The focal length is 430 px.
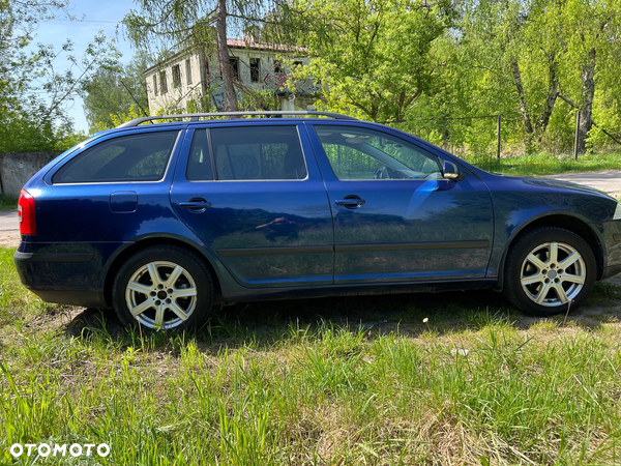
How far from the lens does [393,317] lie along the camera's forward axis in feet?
11.9

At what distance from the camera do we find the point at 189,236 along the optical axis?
127 inches

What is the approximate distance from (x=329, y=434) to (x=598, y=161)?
19302 millimetres

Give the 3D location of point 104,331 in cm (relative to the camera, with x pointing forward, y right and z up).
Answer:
(329, -156, -75)

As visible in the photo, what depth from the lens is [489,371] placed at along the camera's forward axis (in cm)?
234

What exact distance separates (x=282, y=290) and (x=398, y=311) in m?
1.11

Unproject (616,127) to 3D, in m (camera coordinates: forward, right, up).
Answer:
(21.06, 14.82, 5.09)

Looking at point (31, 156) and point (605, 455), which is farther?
point (31, 156)

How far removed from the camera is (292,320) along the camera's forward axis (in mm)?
3691

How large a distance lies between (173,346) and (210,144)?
5.14 ft

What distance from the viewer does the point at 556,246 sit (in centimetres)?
351

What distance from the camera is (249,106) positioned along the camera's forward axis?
9.57 meters

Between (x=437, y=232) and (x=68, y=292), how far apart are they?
112 inches

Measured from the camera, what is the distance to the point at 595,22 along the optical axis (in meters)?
18.2

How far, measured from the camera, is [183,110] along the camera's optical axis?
9.09 m

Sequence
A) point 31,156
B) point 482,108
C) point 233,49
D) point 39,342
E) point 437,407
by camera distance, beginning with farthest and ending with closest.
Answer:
point 482,108 > point 31,156 > point 233,49 > point 39,342 > point 437,407

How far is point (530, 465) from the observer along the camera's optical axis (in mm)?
1762

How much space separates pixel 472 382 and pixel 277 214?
174 cm

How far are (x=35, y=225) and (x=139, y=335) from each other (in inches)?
43.6

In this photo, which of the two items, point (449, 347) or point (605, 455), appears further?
point (449, 347)

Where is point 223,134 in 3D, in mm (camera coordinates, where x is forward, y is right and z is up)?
(3504, -705, 797)

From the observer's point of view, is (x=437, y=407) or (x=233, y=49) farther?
(x=233, y=49)

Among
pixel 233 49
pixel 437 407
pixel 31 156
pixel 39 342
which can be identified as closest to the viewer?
pixel 437 407
